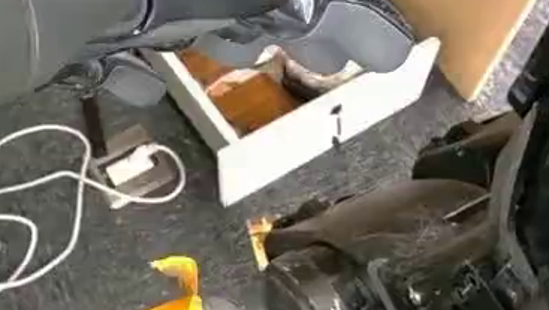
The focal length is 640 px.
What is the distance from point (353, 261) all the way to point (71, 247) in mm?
690

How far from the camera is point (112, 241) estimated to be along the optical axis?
98.3 cm

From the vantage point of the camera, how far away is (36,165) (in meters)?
1.029

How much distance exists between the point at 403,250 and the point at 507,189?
5.57 inches

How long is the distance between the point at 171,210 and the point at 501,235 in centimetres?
82.5

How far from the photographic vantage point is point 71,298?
0.928 m

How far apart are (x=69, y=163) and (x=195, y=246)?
0.250 metres

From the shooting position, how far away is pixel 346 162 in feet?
3.545

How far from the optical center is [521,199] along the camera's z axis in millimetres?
233

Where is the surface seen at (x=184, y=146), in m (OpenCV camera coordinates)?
(-0.151, -0.013, 1.072)

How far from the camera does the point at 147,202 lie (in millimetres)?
1023

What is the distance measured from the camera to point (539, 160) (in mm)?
225

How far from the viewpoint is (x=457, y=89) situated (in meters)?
1.158

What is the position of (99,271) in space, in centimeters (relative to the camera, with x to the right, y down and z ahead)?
(-26.7, 17.8, 95.5)

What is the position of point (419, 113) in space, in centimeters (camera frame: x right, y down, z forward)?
(25.0, -7.0, 113.4)

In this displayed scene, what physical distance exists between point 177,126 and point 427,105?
43.4 centimetres

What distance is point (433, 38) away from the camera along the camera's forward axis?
1.018 m
